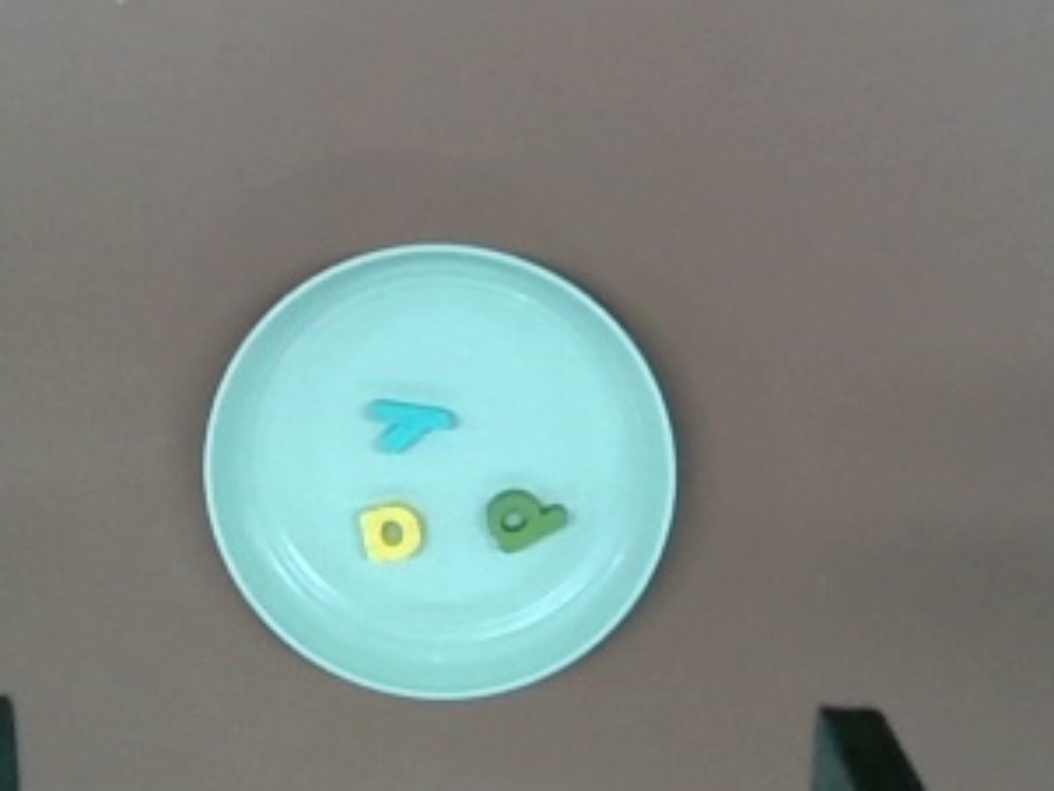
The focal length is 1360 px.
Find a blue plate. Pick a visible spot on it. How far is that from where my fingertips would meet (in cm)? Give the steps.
Where the fingertips would meet: pixel (427, 736), depth ≈ 16.4 cm
Blue plate: pixel (442, 474), depth ≈ 59.1 cm
Forward = object depth − fingertip depth = 59.1 − 16.4 = 42.7 cm
Right of the fingertips ≈ -2.1 cm
Down from the fingertips ≈ 4.1 cm
Straight-line distance = √(forward² + right² + down²) = √(42.7² + (-2.1)² + 4.1²) = 42.9 cm
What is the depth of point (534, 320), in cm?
57.7
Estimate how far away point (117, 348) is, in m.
0.594
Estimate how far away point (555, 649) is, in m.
0.586
